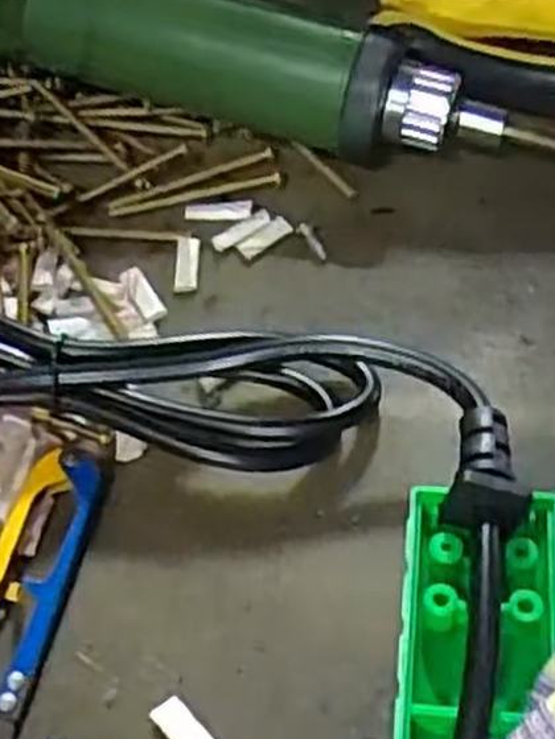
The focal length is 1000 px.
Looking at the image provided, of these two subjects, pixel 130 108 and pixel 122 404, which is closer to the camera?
pixel 122 404

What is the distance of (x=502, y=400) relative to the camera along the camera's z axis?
0.27m

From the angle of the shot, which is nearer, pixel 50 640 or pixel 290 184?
pixel 50 640

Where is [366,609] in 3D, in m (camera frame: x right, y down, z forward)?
(0.021, 0.056, 0.235)

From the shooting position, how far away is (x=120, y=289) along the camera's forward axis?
301 mm

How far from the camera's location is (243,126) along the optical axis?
333mm

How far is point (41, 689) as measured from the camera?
0.23 meters

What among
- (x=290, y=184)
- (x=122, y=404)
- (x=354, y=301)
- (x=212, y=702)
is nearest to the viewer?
(x=212, y=702)

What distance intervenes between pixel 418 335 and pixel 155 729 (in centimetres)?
12.9

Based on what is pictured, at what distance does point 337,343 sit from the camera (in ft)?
0.81

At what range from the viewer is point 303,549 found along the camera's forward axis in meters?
0.25

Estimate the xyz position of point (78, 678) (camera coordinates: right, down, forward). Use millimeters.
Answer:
(-47, 73, 235)

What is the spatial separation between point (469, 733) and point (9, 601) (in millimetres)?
118

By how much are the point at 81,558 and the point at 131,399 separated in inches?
1.67

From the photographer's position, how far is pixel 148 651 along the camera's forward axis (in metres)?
0.24

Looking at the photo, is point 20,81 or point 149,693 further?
point 20,81

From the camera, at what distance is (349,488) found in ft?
0.84

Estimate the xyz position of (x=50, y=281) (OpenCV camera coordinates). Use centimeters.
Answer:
(-6.9, -2.7, 30.7)

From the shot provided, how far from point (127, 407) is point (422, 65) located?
141 millimetres

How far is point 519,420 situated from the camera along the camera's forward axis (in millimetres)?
264

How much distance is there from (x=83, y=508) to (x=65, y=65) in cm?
15.7

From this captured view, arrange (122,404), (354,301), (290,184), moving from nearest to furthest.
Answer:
(122,404)
(354,301)
(290,184)

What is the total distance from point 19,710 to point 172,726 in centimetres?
3.6
